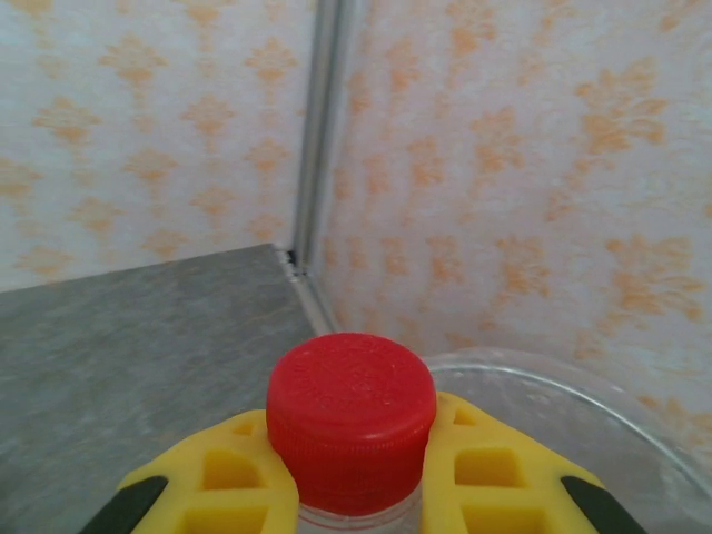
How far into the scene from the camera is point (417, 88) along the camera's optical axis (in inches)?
15.33

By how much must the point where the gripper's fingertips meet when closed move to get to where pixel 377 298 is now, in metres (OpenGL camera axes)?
(0.021, -0.009, -0.451)

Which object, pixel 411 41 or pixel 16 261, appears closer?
pixel 411 41

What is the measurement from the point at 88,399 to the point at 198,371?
116mm

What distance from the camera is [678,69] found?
0.679ft

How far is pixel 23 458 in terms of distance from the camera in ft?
1.379

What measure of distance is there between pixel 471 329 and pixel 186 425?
0.322 metres

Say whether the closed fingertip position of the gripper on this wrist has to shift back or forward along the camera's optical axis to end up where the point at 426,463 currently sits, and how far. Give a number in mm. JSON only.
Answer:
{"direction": "back", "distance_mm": 26}

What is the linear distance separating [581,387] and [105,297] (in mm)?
558

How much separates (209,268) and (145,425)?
0.782ft

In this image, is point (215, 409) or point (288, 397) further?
point (215, 409)

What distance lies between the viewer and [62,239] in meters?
0.536

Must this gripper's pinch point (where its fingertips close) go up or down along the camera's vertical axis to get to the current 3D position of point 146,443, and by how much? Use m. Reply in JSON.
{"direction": "down", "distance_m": 0.153}

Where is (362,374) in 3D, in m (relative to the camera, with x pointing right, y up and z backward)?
(0.000, -0.021, -0.082)

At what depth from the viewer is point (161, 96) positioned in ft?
1.549

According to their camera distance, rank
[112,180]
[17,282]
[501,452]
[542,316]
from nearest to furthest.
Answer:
[501,452] → [542,316] → [112,180] → [17,282]

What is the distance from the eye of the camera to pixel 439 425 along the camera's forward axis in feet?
0.261

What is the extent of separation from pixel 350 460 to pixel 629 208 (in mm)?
238

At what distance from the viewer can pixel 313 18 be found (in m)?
0.480

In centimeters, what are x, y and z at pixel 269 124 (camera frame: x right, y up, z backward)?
(-11.5, 17.6, -54.9)

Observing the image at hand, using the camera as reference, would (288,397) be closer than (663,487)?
Yes

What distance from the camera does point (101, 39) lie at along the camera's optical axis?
0.413 metres

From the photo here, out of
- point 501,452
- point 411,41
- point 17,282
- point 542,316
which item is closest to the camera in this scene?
point 501,452

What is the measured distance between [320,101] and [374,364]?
495 millimetres

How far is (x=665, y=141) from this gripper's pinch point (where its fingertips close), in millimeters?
220

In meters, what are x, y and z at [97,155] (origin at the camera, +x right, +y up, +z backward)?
(-0.296, 0.122, -0.485)

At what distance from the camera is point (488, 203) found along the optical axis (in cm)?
33.8
